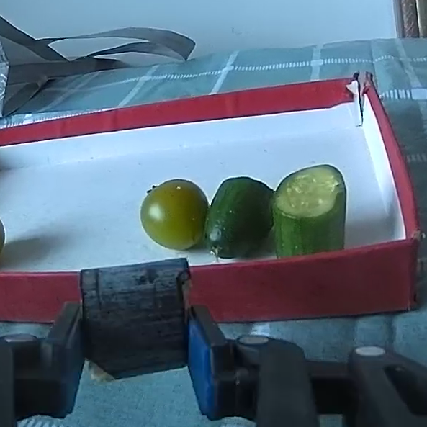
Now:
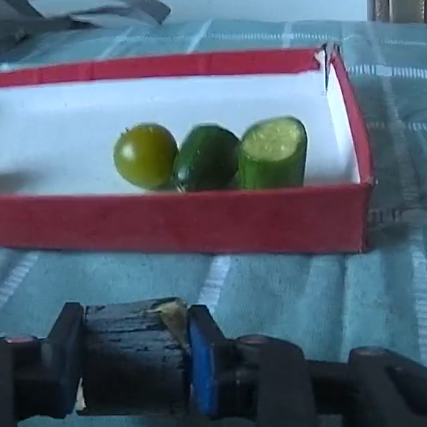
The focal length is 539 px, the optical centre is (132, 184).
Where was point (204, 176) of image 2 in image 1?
[238, 237]
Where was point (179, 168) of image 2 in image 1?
[211, 229]
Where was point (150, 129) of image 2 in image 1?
[177, 187]
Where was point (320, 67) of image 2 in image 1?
[353, 98]
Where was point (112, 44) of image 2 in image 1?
[137, 85]
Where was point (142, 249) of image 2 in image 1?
hidden
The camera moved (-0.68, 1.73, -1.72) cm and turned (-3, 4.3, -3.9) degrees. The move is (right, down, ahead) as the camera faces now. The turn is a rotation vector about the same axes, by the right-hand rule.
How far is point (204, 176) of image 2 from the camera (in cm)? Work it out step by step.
Same point in image 1: (238, 237)
Lens distortion: small
With the camera's turn undone = (238, 237) rotated by (3, -4.3, 3.9) degrees = (193, 214)
Disparity in y = 214 - 176 = 38 px
Pixels from centre = 214 - 184 = 30 px
Depth = (focal length * move down - pixels from centre * move ahead) / disparity = (539 * 1.73 - 30 * (-1.72)) / 38 = (932.47 - (-51.6)) / 38 = 984.07 / 38 = 25.9 cm
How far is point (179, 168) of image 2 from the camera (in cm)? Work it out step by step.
Same point in image 1: (211, 229)
Lens distortion: small
With the camera's turn undone = (211, 229) rotated by (3, -4.3, 3.9) degrees = (168, 204)
Disparity in y = 204 - 168 = 36 px
Pixels from centre = 204 - 184 = 20 px
Depth = (focal length * move down - pixels from centre * move ahead) / disparity = (539 * 1.73 - 20 * (-1.72)) / 36 = (932.47 - (-34.4)) / 36 = 966.87 / 36 = 26.9 cm
